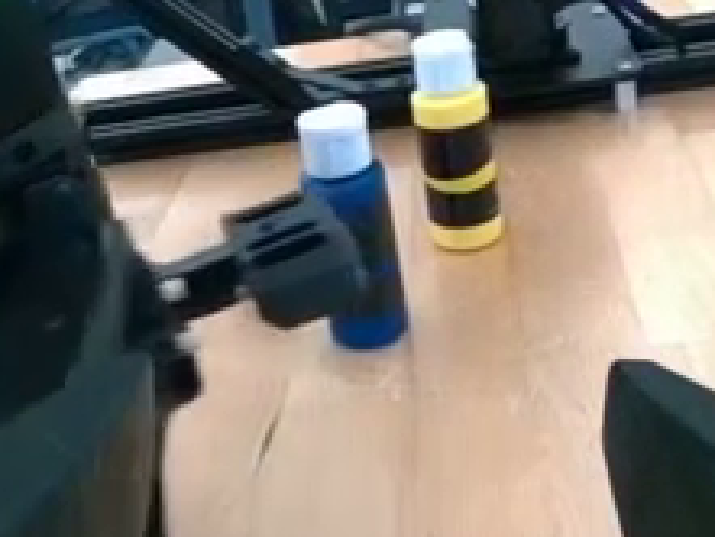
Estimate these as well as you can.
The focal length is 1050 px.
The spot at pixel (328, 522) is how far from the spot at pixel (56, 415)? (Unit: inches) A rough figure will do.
~11 in
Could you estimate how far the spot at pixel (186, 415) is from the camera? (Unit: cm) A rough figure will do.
The depth is 42 cm.
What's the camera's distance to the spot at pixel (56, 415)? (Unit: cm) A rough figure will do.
It's roughly 9 cm from the lens.
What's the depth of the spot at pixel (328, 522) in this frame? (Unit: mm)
Roughly 357 mm from the viewpoint.
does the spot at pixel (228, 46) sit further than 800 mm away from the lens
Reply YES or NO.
NO
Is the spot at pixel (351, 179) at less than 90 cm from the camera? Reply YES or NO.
YES
